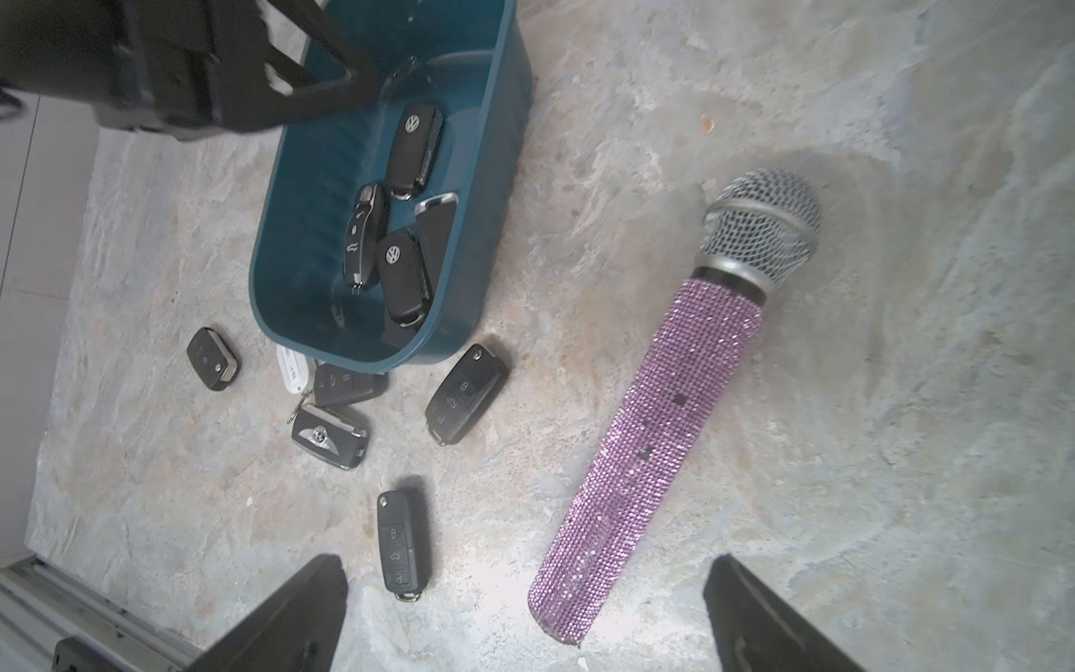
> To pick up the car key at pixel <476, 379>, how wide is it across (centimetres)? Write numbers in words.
Three centimetres.
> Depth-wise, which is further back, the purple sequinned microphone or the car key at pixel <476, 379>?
The car key.
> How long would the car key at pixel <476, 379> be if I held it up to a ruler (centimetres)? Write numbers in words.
Seven centimetres.
